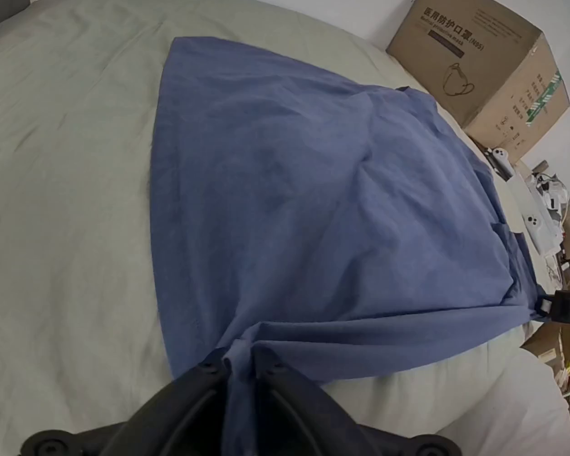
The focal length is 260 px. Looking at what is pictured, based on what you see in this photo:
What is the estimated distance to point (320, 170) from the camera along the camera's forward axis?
209 mm

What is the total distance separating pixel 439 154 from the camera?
1.213ft

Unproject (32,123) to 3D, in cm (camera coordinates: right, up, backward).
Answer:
(-21.0, 9.7, -13.6)

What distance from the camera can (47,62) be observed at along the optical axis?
0.597 ft

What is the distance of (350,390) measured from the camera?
0.139 meters

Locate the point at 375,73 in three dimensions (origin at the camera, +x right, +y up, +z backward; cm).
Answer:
(23.1, 37.3, -54.2)

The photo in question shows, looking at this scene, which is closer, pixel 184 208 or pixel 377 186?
pixel 184 208

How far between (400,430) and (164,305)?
182mm

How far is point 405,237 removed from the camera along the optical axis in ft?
0.699

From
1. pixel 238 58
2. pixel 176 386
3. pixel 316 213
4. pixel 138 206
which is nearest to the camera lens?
pixel 176 386

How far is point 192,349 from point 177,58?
317 millimetres

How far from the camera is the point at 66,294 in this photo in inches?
3.84

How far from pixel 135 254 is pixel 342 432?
12.9cm

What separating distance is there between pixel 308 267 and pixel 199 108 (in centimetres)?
16.7

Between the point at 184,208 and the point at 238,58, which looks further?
the point at 238,58

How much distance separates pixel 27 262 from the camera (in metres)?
0.093

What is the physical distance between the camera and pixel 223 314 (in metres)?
0.125

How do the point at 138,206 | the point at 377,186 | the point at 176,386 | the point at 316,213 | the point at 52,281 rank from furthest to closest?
the point at 377,186
the point at 316,213
the point at 138,206
the point at 52,281
the point at 176,386

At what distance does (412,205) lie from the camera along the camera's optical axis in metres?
0.249

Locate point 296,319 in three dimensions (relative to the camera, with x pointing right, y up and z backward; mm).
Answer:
(7, -51, -138)

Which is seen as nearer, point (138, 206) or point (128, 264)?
point (128, 264)

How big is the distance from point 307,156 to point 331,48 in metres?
0.500

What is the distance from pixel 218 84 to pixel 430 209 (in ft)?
0.854
